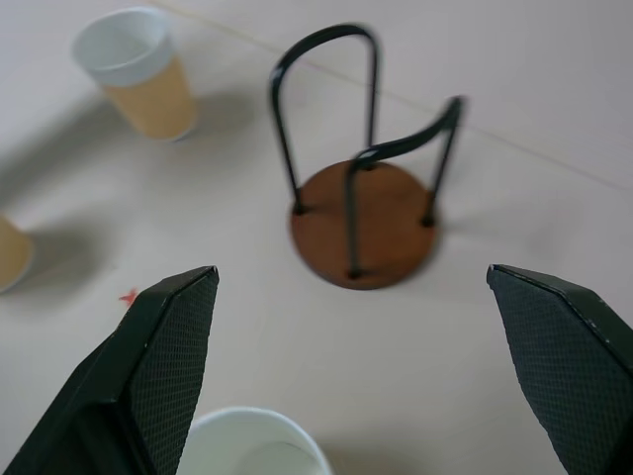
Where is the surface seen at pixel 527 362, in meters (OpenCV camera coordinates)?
(0.047, 0.027, 0.085)

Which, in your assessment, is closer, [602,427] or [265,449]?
[602,427]

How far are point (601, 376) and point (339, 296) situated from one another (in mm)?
203

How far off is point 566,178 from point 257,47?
31.2 centimetres

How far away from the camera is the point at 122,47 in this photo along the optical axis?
1.029ft

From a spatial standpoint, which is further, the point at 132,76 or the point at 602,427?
the point at 132,76

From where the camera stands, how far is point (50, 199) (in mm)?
330

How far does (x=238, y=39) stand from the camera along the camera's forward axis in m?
0.412

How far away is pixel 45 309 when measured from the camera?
280 millimetres

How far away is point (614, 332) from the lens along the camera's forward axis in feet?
0.213

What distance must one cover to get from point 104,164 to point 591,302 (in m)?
0.369

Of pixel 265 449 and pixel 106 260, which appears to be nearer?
pixel 265 449

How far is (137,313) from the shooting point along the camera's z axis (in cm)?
7.0

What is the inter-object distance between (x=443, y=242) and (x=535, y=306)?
19.7cm

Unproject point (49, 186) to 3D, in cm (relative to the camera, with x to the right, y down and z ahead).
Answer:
(-22.9, -4.5, 33.7)

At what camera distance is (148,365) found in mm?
62

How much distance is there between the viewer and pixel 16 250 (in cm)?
27.7
